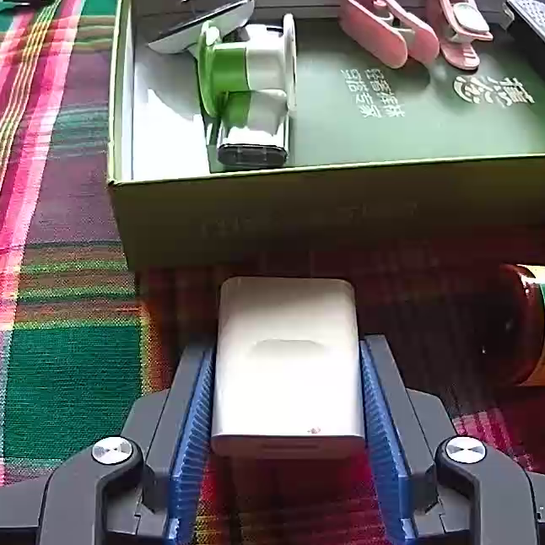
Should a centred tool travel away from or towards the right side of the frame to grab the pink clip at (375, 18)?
Towards
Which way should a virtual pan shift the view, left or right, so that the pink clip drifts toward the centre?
Right
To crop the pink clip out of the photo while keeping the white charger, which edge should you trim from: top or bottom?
Top
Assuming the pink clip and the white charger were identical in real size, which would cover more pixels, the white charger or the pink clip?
The white charger
